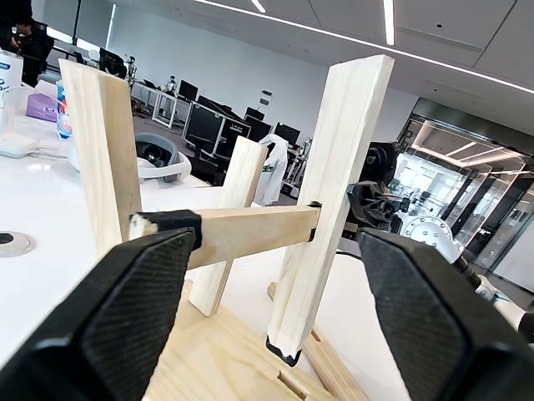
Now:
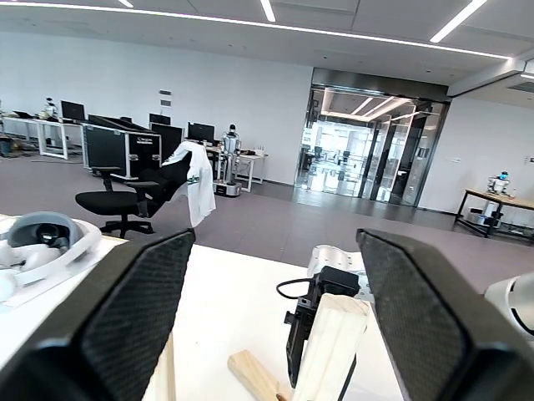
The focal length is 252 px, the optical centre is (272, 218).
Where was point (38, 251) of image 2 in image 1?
[143, 161]
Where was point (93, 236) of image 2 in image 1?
[185, 165]
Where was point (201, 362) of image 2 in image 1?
[245, 281]
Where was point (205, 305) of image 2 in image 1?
hidden
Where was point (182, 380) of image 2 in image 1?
[226, 285]
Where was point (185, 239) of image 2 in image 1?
on the gripper
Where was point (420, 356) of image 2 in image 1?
on the gripper
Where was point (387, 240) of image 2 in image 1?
on the gripper
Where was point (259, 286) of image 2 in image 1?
hidden
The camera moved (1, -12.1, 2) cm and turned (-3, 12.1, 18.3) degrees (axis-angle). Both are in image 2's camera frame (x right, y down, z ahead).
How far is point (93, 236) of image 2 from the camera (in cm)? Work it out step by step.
Match in image 1: (185, 165)
Lens distortion: small
Without the rotation = (185, 165) rotated by (3, -12.1, -18.3) degrees = (103, 188)
Parallax in y = 188 - 236 = -48 px
Pixels from centre = 188 - 218 = -30 px
Depth = (focal length * move down - pixels from centre * move ahead) / parallax = (252 * (-12.1) - (-30) * 2) / (-48) = (-3049.2 - (-60)) / (-48) = -2989.2 / (-48) = 62.3 cm
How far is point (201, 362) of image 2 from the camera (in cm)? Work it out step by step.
Match in image 1: (245, 281)
Lens distortion: small
Without the rotation = (245, 281) rotated by (3, -12.1, -18.3) degrees = (211, 283)
Parallax in y = 283 - 362 = -79 px
Pixels from centre = 283 - 218 = 65 px
Depth = (focal length * move down - pixels from centre * move ahead) / parallax = (252 * (-12.1) - 65 * 2) / (-79) = (-3049.2 - 130) / (-79) = -3179.2 / (-79) = 40.2 cm
